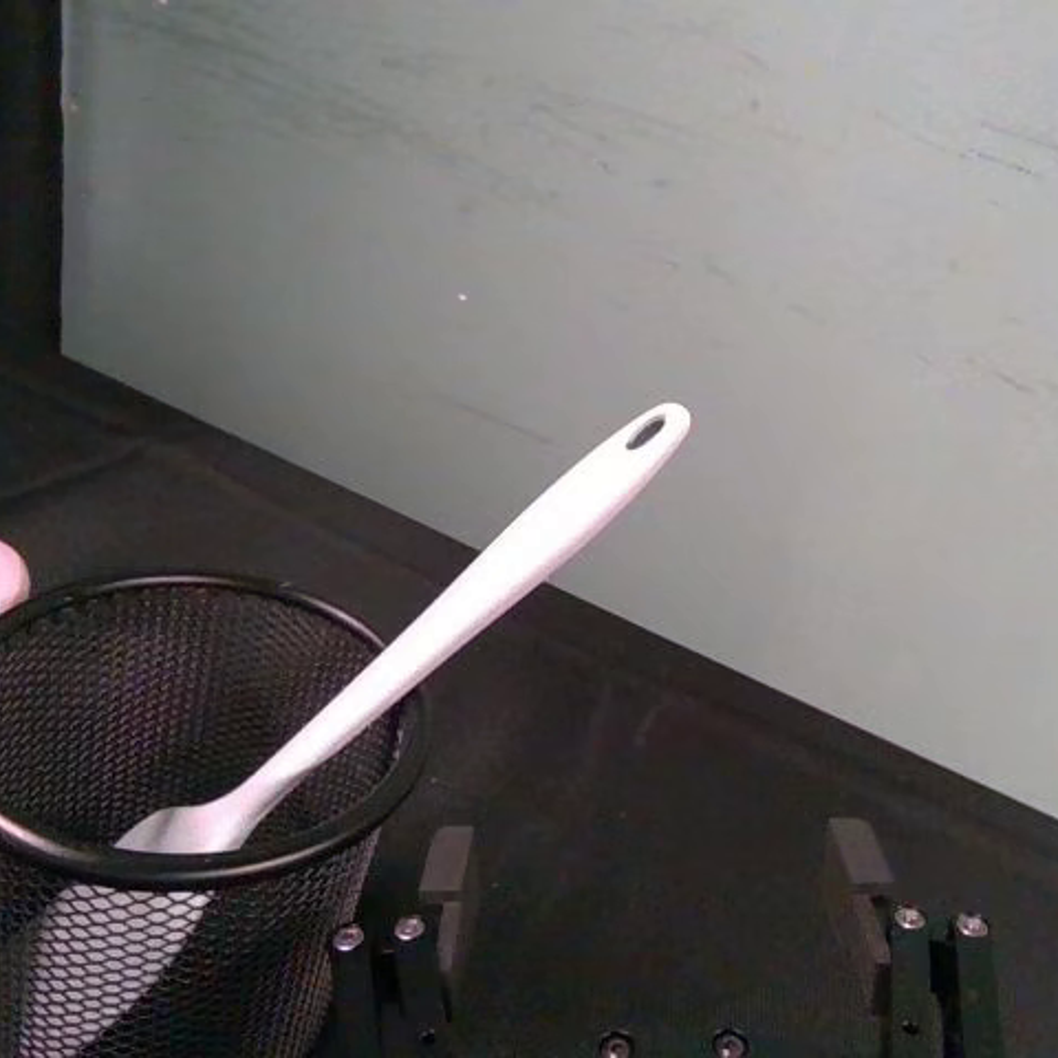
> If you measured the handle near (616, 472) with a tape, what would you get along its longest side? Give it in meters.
0.137m
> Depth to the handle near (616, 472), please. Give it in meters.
0.193m
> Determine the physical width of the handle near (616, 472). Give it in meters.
0.013m
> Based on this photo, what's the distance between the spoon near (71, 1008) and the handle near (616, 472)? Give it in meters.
0.147m
